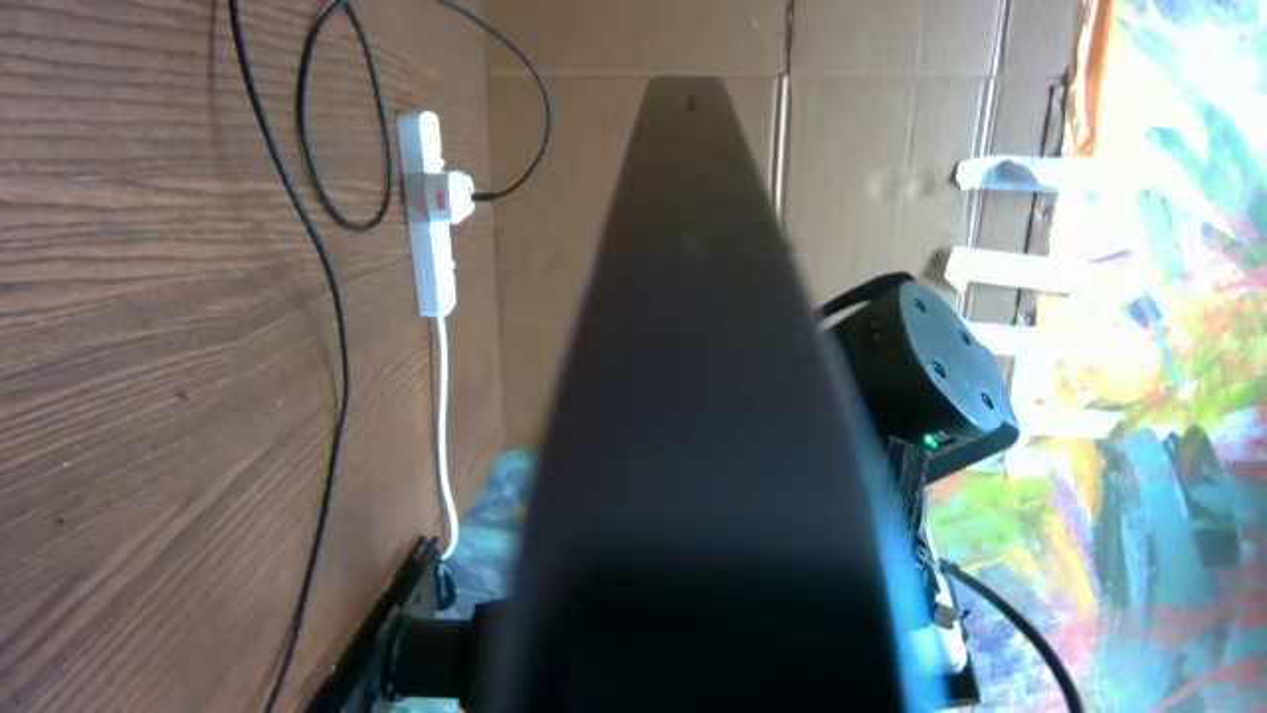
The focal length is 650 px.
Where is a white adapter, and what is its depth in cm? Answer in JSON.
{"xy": [438, 189], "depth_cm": 62.8}
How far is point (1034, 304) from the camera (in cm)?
103.2
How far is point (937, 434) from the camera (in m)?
0.21
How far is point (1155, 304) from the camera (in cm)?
103.0
